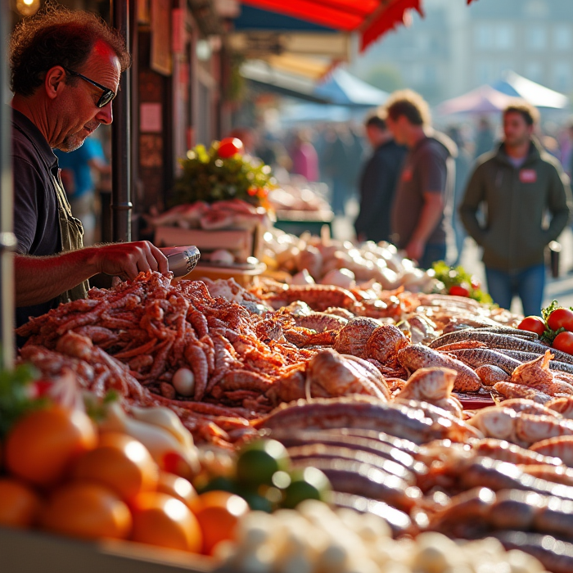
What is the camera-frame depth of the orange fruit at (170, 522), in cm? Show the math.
Opposite edges: (131, 534), (201, 533)
Actual span parallel to the image plane ≈ 11.7 cm
Apparent span = √((201 − 131)² + (534 − 533)²) = 70 px
Focal length ≈ 920 px
Distance from the camera = focal length × actual span ÷ apparent span = 920 × 11.7 ÷ 70 = 153.8 cm
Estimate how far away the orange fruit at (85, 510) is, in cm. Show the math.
Opposite edges: (43, 507), (131, 523)
Actual span parallel to the image plane ≈ 14.7 cm
Apparent span = √((131 − 43)² + (523 − 507)²) = 89 px
Distance from the camera = focal length × actual span ÷ apparent span = 920 × 14.7 ÷ 89 = 152.0 cm
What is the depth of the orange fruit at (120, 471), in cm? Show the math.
Opposite edges: (81, 455), (155, 487)
Actual span parallel to the image plane ≈ 14.0 cm
Apparent span = √((155 − 81)² + (487 − 455)²) = 81 px
Distance from the camera = focal length × actual span ÷ apparent span = 920 × 14.0 ÷ 81 = 159.0 cm
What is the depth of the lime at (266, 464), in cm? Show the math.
Opposite edges: (237, 461), (290, 461)
Actual span parallel to the image plane ≈ 9.9 cm
Apparent span = 290 − 237 = 53 px
Distance from the camera = focal length × actual span ÷ apparent span = 920 × 9.9 ÷ 53 = 171.8 cm
